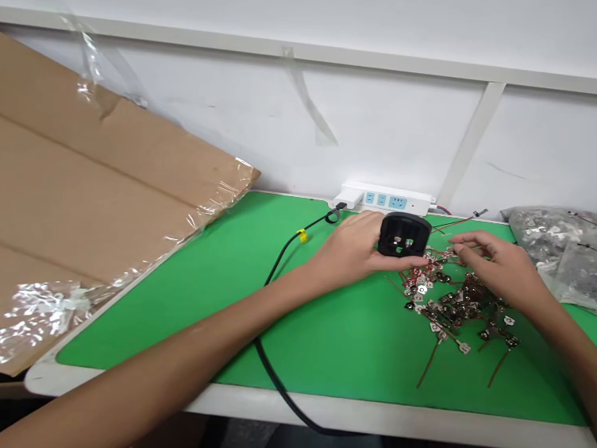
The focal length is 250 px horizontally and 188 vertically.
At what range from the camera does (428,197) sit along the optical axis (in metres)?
0.43

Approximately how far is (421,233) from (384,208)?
9.46 inches

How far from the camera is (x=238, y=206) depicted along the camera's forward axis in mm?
531

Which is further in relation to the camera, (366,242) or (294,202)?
(294,202)

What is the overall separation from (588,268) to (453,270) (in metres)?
0.20

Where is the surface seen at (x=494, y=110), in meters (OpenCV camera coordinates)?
(0.278, -0.224, 0.282)

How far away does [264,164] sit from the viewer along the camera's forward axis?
0.56 meters

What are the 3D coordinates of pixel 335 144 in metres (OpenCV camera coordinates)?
(0.062, -0.189, 0.445)

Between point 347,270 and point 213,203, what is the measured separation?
0.29 meters

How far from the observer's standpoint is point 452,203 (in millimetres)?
463

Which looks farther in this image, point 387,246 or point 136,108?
point 136,108

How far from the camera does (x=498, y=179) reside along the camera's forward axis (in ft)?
1.25

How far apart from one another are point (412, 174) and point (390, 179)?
0.149ft

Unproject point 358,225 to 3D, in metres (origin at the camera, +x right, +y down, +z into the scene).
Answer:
(0.069, 0.004, 0.298)

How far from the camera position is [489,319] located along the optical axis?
287mm

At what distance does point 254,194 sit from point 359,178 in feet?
0.70

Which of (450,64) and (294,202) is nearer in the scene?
(450,64)

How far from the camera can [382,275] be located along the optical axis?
1.189ft

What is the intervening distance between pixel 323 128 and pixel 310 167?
0.380ft

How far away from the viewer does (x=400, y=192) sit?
0.44m

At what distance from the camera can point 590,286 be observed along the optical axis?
0.25 metres
